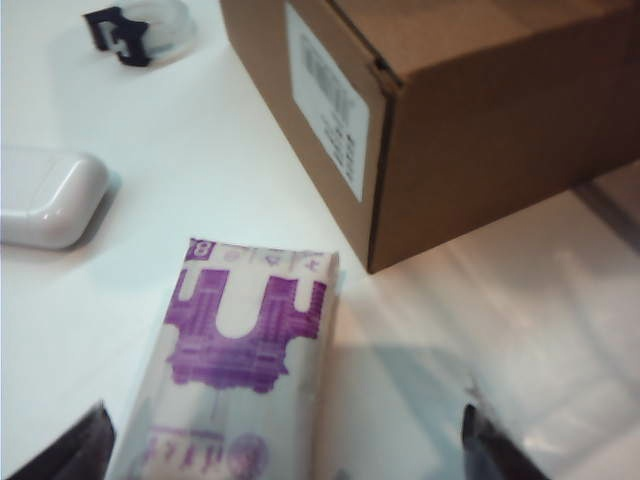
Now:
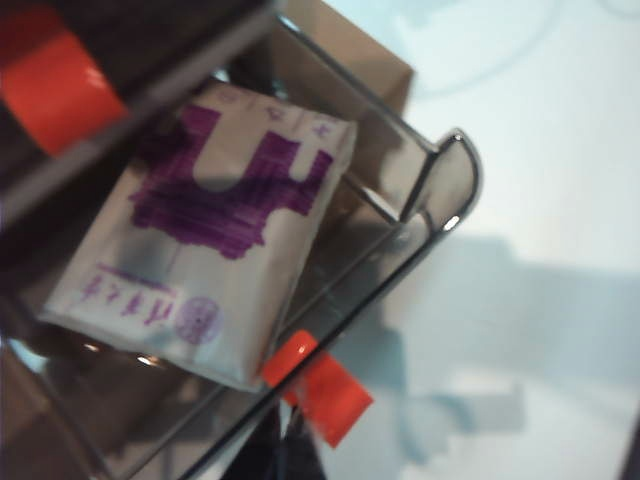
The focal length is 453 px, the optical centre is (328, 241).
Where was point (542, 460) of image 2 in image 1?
out of view
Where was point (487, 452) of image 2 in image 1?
out of view
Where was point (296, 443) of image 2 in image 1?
on the gripper
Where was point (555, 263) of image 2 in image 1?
out of view
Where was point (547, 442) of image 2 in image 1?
out of view
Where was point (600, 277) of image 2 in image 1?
out of view
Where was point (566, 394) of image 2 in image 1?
out of view
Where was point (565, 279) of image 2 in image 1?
out of view
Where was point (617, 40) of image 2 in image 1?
out of view
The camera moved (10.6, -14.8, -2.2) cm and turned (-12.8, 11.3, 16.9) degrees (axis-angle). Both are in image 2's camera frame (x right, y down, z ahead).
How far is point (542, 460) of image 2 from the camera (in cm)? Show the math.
In image 1: out of view, so can't triangulate
Depth by eye ~ 20.9 cm
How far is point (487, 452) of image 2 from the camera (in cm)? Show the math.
In image 1: out of view, so can't triangulate
Depth by eye ~ 21.0 cm
